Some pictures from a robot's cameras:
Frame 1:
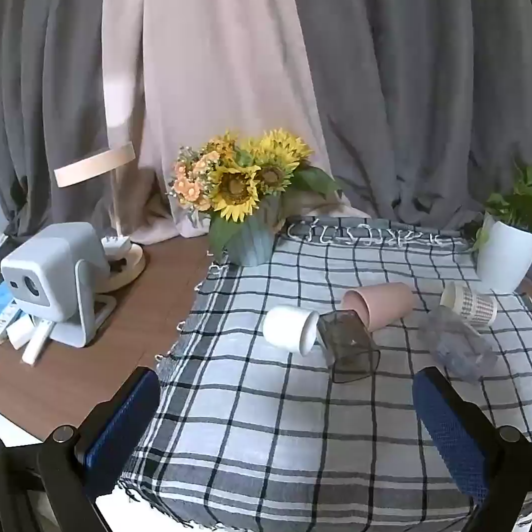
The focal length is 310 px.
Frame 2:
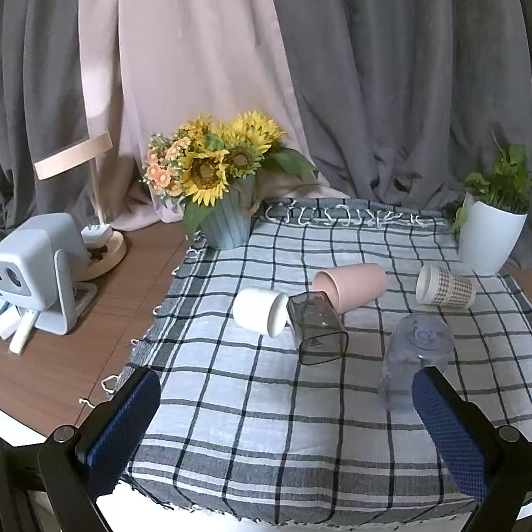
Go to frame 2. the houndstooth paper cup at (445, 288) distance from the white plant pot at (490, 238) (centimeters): 18
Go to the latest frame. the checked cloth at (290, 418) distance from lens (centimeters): 35
